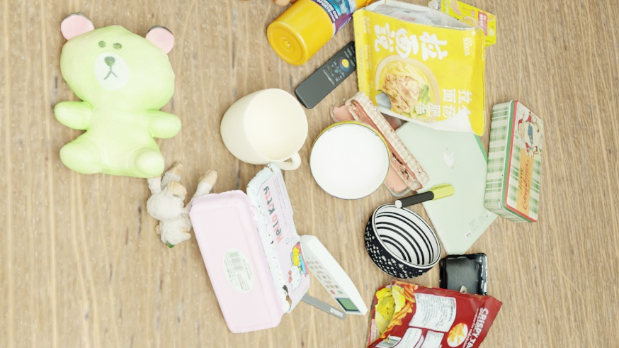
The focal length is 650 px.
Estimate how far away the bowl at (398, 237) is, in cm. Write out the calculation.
Edges: (364, 241), (439, 241)
Real size across the line of sight ≈ 11.4 cm
Size in the image = 439 − 364 = 75 px
Distance = focal length × real size ÷ size in the image = 650 × 11.4 ÷ 75 = 98.8 cm
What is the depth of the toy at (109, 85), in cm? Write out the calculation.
Edges: (117, 25), (117, 175)
Real size across the line of sight ≈ 18.4 cm
Size in the image = 175 − 25 = 150 px
Distance = focal length × real size ÷ size in the image = 650 × 18.4 ÷ 150 = 79.7 cm
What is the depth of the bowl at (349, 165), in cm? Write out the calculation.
Edges: (309, 160), (390, 160)
Real size across the line of sight ≈ 12.0 cm
Size in the image = 390 − 309 = 81 px
Distance = focal length × real size ÷ size in the image = 650 × 12.0 ÷ 81 = 96.3 cm
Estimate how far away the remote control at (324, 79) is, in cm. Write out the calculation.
Edges: (298, 100), (355, 52)
Real size across the line of sight ≈ 11.6 cm
Size in the image = √((355 − 298)² + (100 − 52)²) = 75 px
Distance = focal length × real size ÷ size in the image = 650 × 11.6 ÷ 75 = 100.5 cm
